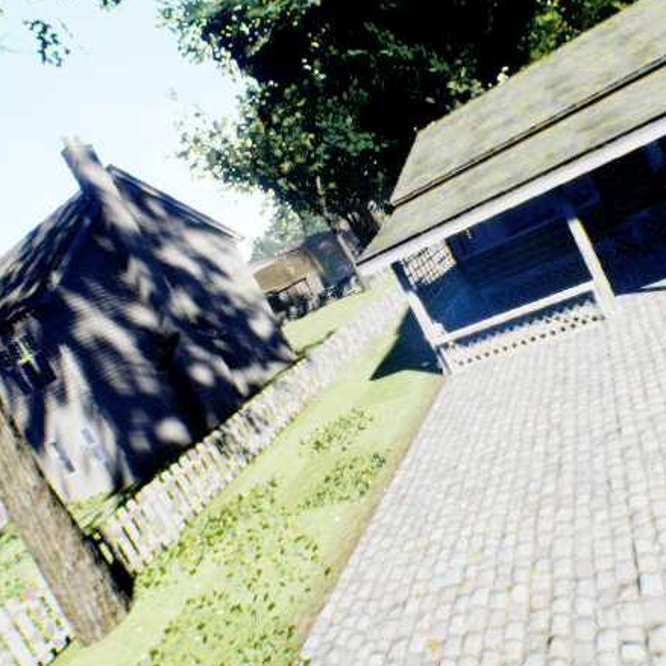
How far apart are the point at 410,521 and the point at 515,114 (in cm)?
1174

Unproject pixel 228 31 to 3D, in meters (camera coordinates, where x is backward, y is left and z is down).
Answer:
(-35.69, 7.85, -22.95)

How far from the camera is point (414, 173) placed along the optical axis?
1496 cm

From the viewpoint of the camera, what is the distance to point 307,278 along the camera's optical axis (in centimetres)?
7346

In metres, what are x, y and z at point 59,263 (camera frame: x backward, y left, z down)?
(-17.59, 9.26, -2.50)

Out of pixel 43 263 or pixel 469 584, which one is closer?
pixel 469 584

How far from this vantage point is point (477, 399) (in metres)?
9.64

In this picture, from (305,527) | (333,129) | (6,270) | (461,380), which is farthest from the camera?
(333,129)

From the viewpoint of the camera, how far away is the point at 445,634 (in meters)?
5.06

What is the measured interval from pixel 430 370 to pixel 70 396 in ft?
42.5

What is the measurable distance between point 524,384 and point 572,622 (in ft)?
17.2

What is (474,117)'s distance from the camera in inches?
620

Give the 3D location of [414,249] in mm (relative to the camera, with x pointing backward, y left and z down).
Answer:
(-10454, -1836, -1868)

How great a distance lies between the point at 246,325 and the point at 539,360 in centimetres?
1679

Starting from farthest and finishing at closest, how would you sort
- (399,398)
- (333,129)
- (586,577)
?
(333,129), (399,398), (586,577)

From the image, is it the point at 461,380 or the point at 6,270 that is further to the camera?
the point at 6,270

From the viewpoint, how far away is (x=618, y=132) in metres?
7.88

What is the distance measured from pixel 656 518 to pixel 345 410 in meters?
9.17

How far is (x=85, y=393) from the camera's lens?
1790 cm

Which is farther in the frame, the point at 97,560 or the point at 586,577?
the point at 97,560

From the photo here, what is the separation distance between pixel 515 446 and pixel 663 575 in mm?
3162

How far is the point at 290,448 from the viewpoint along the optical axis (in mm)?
12957

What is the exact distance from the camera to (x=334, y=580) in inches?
271
